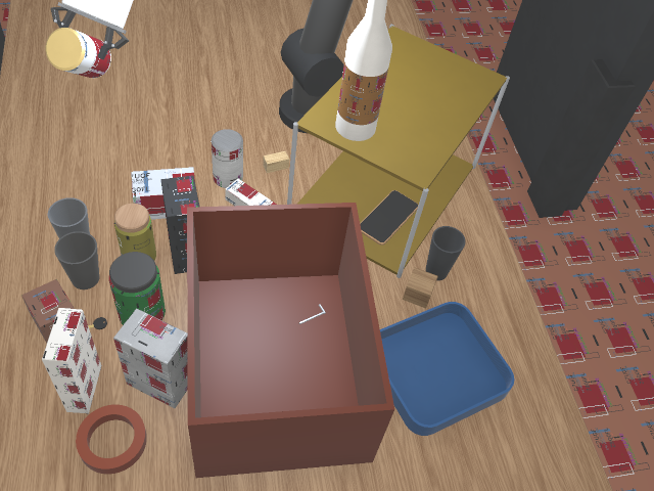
What's the distance to the spot at (400, 233) from the camera position?
[a] 2.14m
[b] 1.52m
[c] 3.03m

b

Seen from the camera, which is farther off, the spot at (78, 363) or the cup at pixel (68, 216)?
[a] the cup at pixel (68, 216)
[b] the spot at (78, 363)

a

Would you say the jar at pixel (136, 285) is behind the block at pixel (276, 162), depth-wise, from the camera's view?
[a] No
[b] Yes

a

Is it more than 2m from the camera to the tray at pixel (442, 367)?
[a] No
[b] Yes

a

Which of the spot at (323, 189) and the spot at (281, 378) is at the front, depth-wise?
[a] the spot at (281, 378)
[b] the spot at (323, 189)

a

How much distance lies between the block at pixel (276, 162) and the cup at pixel (68, 216), point to point?
[a] 0.45m
[b] 0.93m

a

